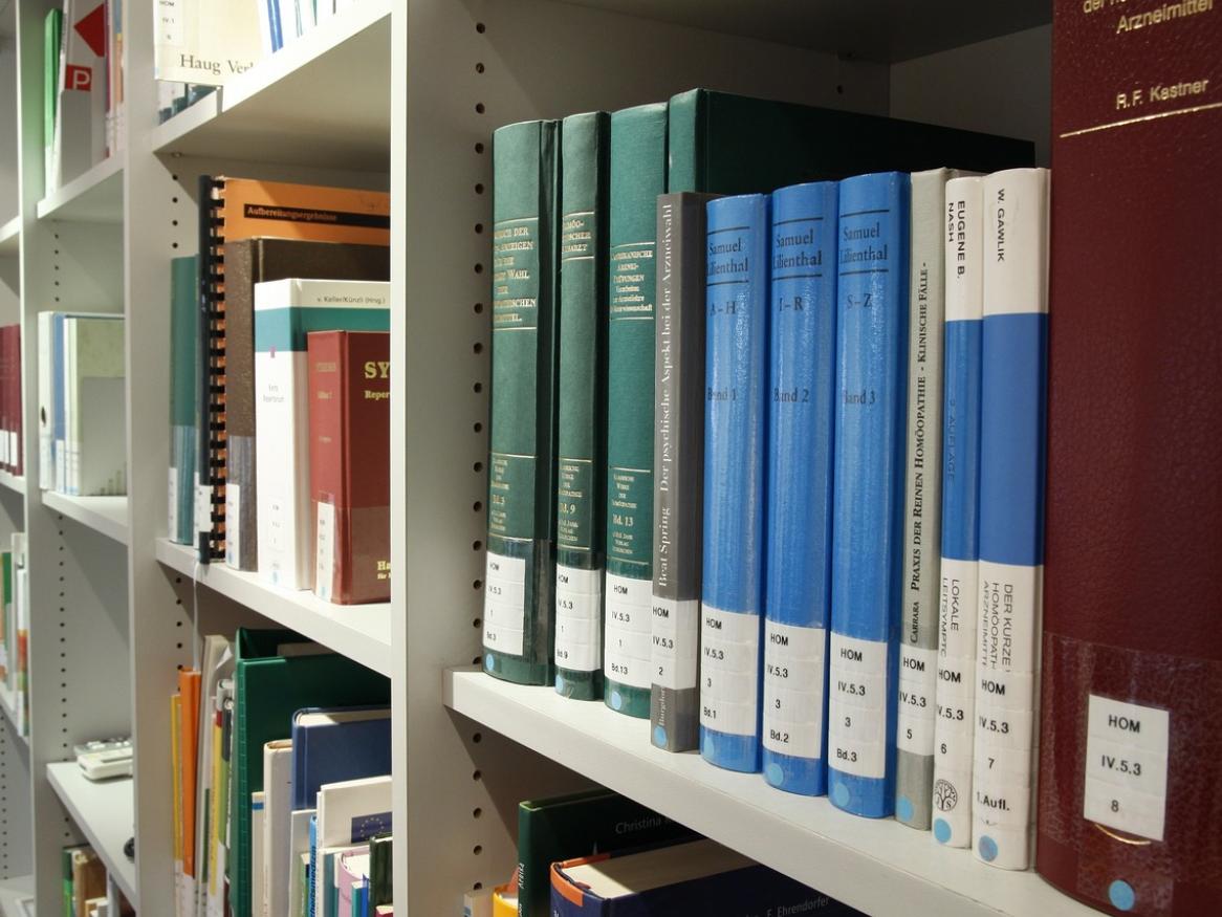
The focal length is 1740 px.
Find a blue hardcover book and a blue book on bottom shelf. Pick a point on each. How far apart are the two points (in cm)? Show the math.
Blue hardcover book: at (1010, 511), depth ≈ 56.9 cm
Blue book on bottom shelf: at (867, 490), depth ≈ 61.3 cm
Difference in the image plane ≈ 4.1 cm
Depth difference = 61.3 - 56.9 = 4.4 cm
Total distance = sqrt(difference in the image plane^2 + depth difference^2) = sqrt(4.1^2 + 4.4^2) = 6.0 cm
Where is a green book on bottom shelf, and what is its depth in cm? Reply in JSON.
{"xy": [581, 405], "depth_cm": 74.9}
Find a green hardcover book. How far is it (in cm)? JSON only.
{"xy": [632, 406], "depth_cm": 71.9}
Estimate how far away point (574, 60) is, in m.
0.834
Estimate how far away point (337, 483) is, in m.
0.984
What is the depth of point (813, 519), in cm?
63.4
